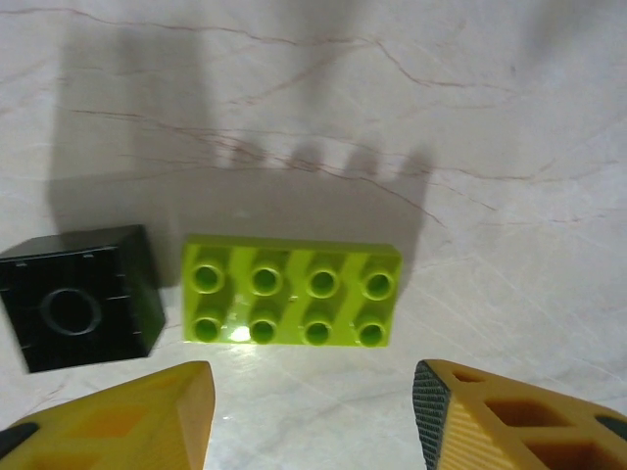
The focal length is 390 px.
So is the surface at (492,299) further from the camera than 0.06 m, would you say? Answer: Yes.
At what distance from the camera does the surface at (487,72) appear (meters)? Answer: 0.108
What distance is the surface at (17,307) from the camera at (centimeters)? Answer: 9.4
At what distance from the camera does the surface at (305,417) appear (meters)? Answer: 0.139
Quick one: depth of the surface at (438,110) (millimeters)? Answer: 110
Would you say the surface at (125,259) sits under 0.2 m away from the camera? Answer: Yes.
